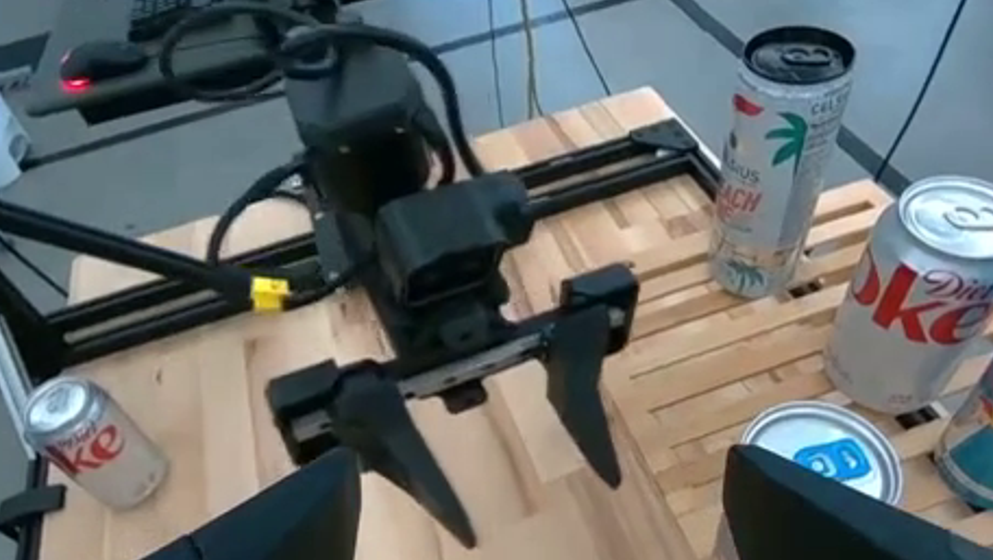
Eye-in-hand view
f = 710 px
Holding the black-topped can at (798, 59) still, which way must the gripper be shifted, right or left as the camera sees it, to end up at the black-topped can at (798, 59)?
Right
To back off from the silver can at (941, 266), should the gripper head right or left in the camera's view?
Left
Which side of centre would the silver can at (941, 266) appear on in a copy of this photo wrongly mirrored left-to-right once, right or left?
Left
